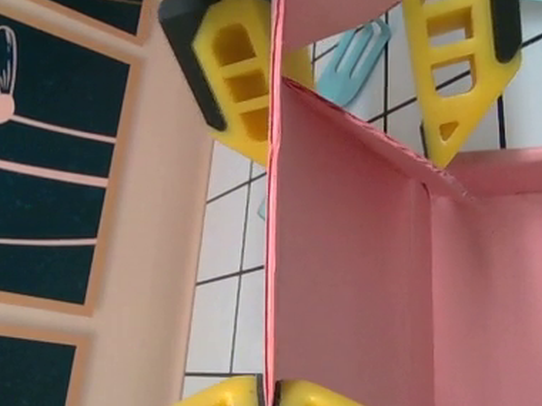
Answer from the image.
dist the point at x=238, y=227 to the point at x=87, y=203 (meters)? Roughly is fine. Around 0.18 m
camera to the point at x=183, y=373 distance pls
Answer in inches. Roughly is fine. Around 24 in
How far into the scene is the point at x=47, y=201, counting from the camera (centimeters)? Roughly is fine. Around 62 cm
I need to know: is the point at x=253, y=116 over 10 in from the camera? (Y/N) N
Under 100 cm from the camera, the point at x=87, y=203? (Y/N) Y
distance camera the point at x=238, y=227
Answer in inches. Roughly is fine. Around 24 in
